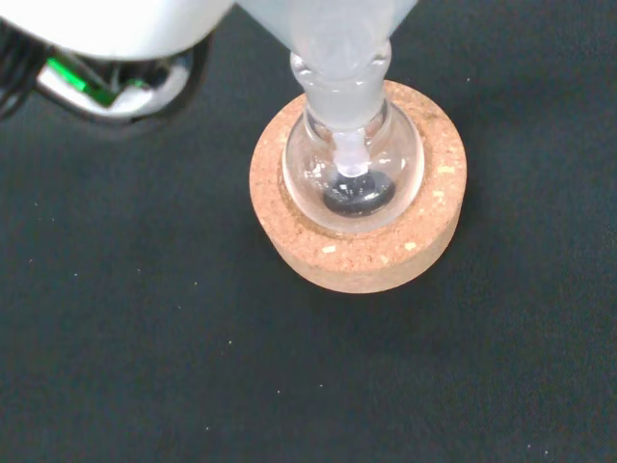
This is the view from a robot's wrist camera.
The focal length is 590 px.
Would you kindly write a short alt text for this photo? A clear round-bottom flask with a funnel in its neck sits on a cork ring on a dark surface.
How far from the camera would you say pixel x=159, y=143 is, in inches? 10 in
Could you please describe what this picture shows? The picture looks down on a clear glass flask with a translucent funnel in its neck, held in a cork ring on a dark speckled surface, with part of a white device at the top left.
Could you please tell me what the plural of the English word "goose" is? The plural of "goose" is "geese".
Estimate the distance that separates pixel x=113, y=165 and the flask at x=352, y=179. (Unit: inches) 5 in
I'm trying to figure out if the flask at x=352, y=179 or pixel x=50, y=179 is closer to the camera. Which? The flask at x=352, y=179
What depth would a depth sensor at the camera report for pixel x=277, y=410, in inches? 8 in
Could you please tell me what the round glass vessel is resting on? A cork ring
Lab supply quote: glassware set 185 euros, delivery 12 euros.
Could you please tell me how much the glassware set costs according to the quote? The glassware set costs 185 euros.
